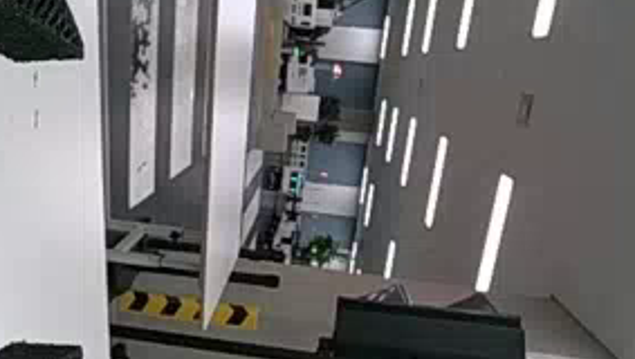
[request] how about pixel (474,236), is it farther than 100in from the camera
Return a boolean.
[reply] true
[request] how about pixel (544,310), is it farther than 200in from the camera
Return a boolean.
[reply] false
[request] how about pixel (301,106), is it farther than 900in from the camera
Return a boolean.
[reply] false
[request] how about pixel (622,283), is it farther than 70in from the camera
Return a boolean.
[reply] true
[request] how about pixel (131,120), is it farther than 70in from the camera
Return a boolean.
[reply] true
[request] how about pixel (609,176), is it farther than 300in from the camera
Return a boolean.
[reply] false
